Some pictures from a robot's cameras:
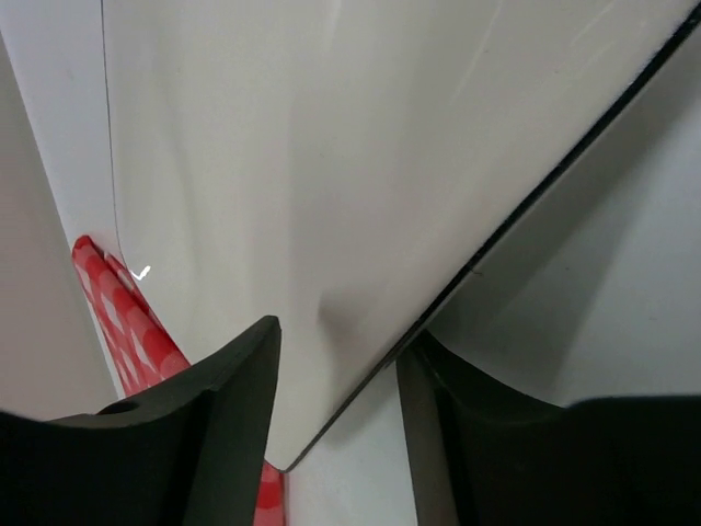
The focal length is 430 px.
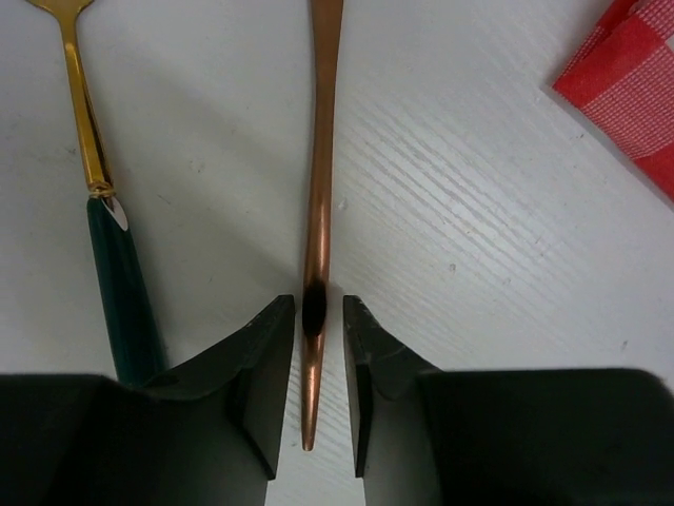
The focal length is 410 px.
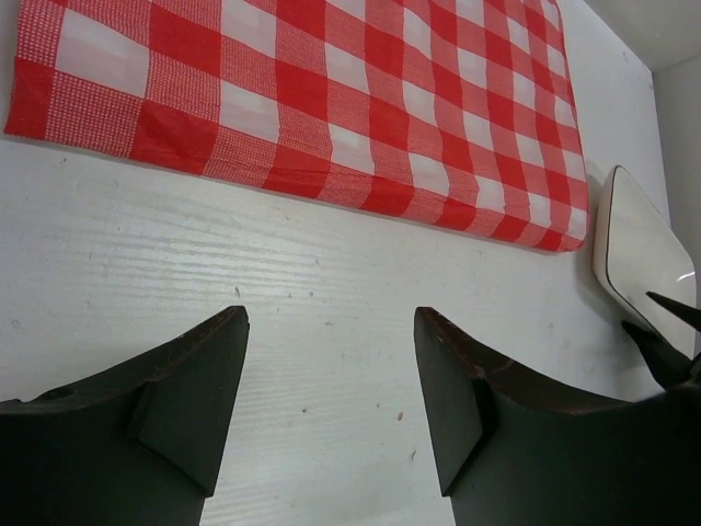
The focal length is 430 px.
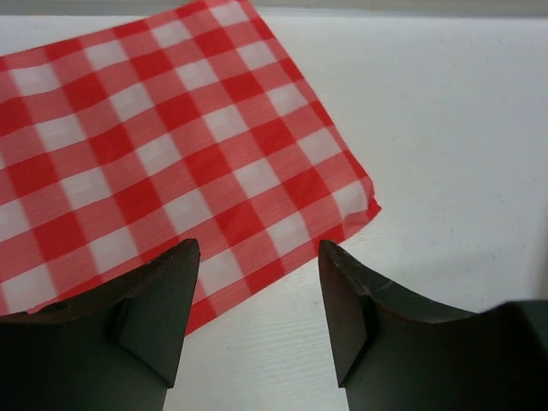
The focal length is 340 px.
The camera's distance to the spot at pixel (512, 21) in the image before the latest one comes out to fifteen inches.
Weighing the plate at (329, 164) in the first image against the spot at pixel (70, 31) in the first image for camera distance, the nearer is the plate at (329, 164) in the first image.
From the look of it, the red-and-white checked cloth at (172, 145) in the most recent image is twelve inches from the camera.
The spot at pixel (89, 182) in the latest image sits eleven inches from the camera.
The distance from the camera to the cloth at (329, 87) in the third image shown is ten inches.
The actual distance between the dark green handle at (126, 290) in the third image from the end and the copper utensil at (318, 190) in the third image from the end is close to three inches.
